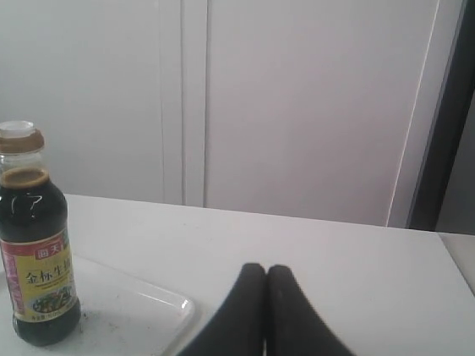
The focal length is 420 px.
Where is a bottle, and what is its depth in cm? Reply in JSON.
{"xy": [35, 238], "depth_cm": 39.7}
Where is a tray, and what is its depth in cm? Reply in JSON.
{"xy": [139, 326], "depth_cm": 48.1}
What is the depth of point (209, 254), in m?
0.621
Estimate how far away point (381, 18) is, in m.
1.017
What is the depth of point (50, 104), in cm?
119.6
